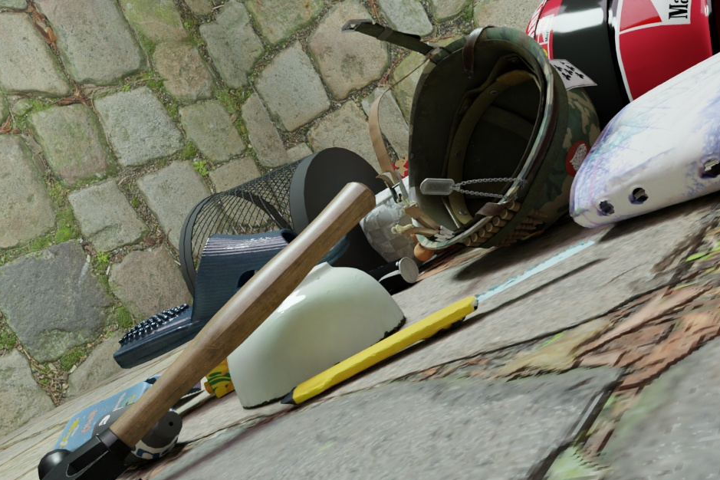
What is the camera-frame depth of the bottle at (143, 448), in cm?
55.4
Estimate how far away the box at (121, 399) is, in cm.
82.2
